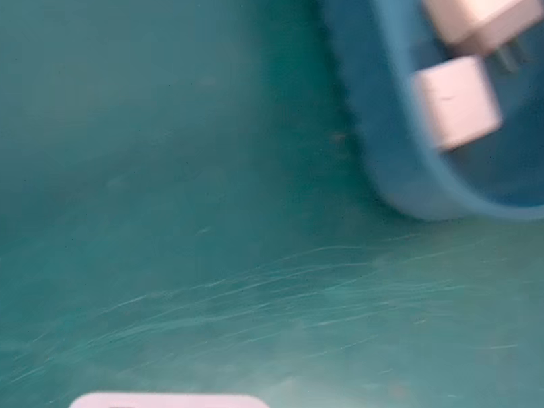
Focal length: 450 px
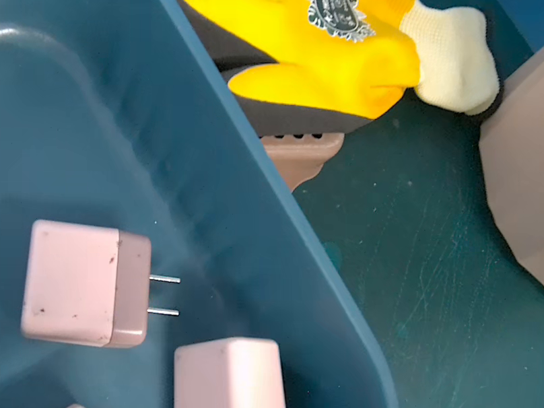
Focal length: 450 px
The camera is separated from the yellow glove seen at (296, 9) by 21.9 cm.
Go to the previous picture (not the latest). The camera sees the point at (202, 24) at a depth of 25.4 cm.
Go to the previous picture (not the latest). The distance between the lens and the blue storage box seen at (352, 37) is 23.5 cm.
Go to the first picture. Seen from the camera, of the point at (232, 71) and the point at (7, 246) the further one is the point at (232, 71).
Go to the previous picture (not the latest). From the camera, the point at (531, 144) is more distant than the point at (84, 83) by 7.8 cm.
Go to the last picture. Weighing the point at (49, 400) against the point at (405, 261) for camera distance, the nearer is the point at (49, 400).
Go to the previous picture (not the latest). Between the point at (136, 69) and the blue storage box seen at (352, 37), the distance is 10.7 cm.
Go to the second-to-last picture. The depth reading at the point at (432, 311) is 27.5 cm.
